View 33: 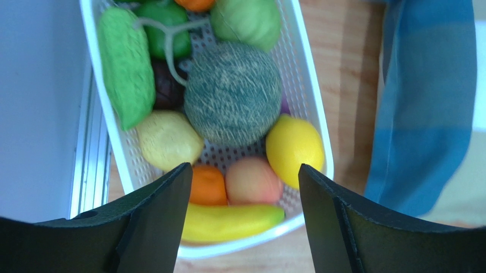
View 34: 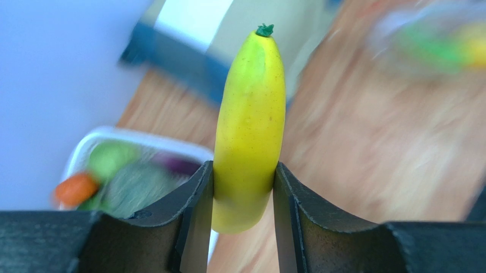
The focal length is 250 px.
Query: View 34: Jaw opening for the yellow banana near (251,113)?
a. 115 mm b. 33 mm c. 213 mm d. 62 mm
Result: b.
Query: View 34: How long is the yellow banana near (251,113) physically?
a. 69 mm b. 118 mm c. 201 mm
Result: b.
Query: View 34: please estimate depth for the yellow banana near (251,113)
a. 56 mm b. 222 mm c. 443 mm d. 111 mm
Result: d.
